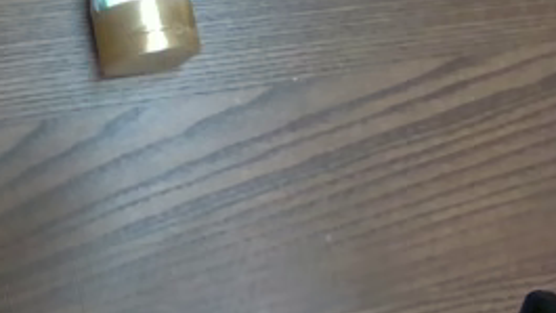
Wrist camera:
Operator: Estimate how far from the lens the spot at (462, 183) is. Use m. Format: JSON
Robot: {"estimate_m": 0.394}
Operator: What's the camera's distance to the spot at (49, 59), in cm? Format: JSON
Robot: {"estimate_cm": 32.7}
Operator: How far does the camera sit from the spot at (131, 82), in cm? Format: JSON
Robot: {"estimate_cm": 34.0}
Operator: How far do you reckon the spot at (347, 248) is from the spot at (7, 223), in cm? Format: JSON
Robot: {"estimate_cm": 17.5}
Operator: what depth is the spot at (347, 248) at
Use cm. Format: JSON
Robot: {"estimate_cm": 37.5}
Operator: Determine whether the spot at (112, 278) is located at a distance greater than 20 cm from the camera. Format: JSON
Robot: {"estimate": true}
